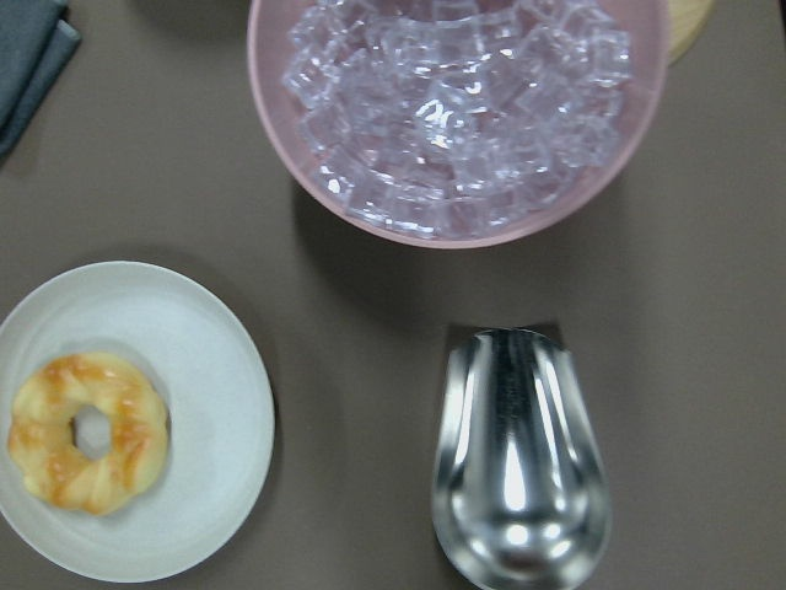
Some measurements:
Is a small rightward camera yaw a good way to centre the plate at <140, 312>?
no
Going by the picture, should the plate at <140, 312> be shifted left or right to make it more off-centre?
left
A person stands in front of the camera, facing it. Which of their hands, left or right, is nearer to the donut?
right
